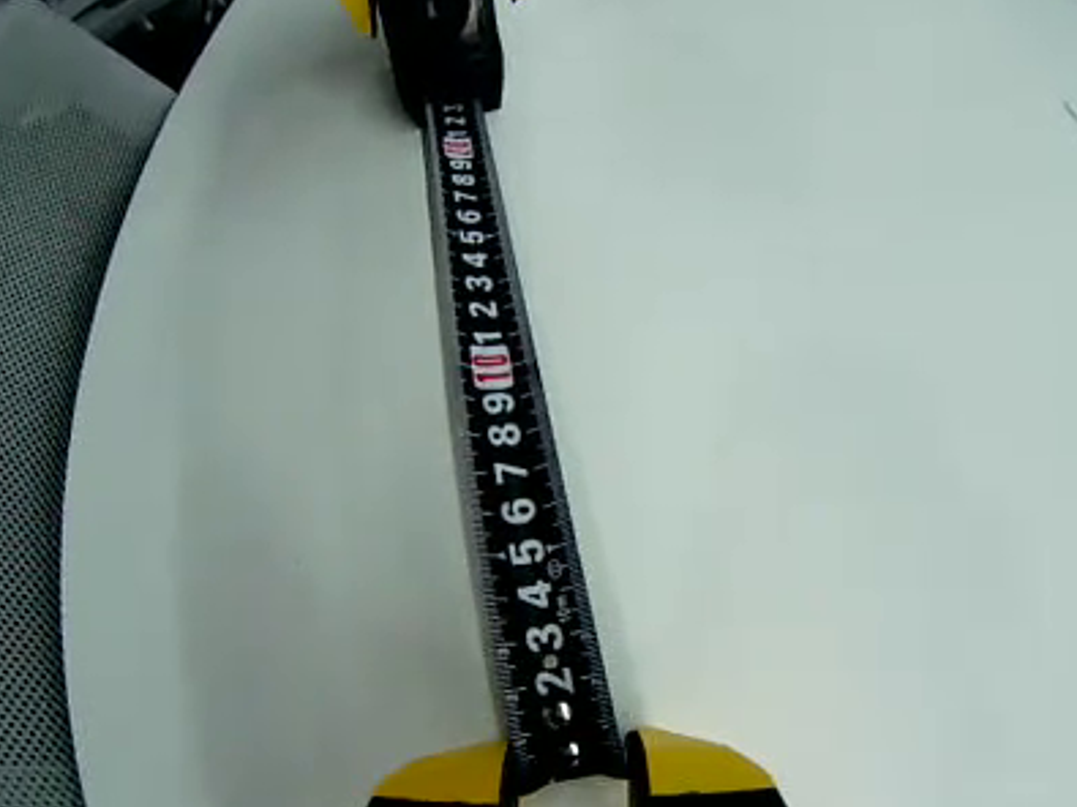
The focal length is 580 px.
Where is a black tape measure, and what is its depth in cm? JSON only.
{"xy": [543, 644], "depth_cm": 12.1}
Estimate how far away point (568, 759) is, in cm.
11.0
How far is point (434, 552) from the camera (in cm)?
14.4
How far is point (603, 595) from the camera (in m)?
0.139
